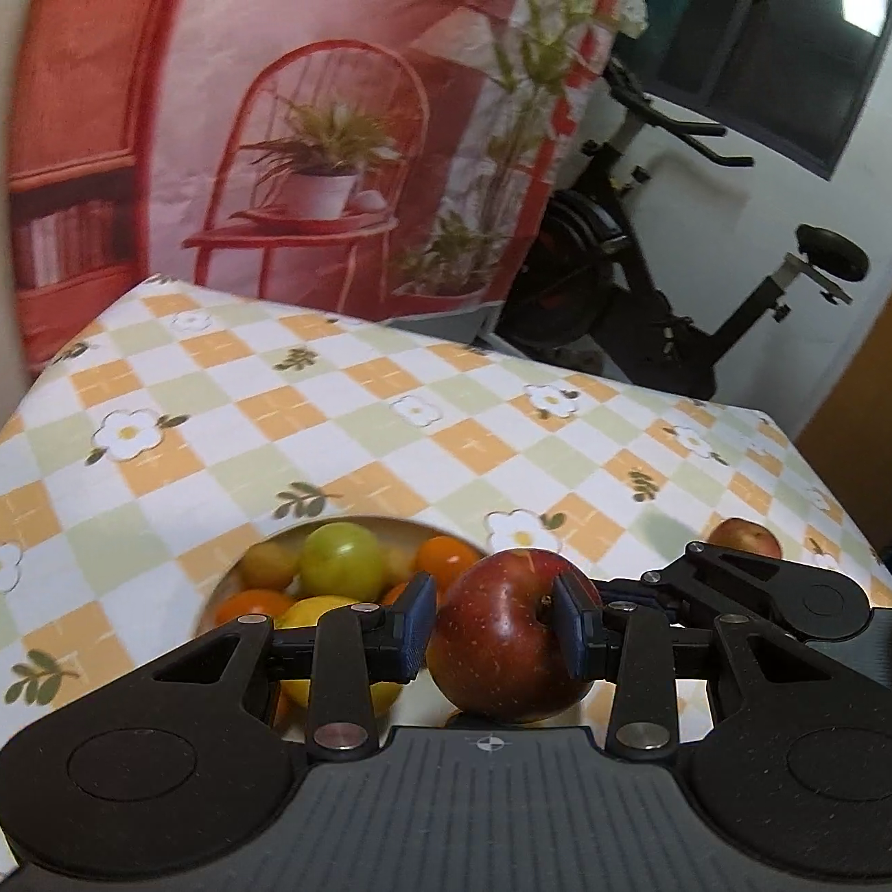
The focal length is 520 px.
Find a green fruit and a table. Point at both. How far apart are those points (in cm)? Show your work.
Green fruit: pixel (341, 560), depth ~ 24.4 cm
Table: pixel (262, 426), depth ~ 35.8 cm
Offset in the image plane ~ 12.3 cm
Depth offset = 35.8 - 24.4 = 11.4 cm
Distance = sqrt(offset in the image plane**2 + depth offset**2) = sqrt(12.3**2 + 11.4**2) = 16.8 cm
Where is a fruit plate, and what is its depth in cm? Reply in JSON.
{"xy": [392, 525], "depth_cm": 29.7}
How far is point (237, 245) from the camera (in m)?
0.720
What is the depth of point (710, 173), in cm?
129.6
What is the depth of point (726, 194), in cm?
129.1
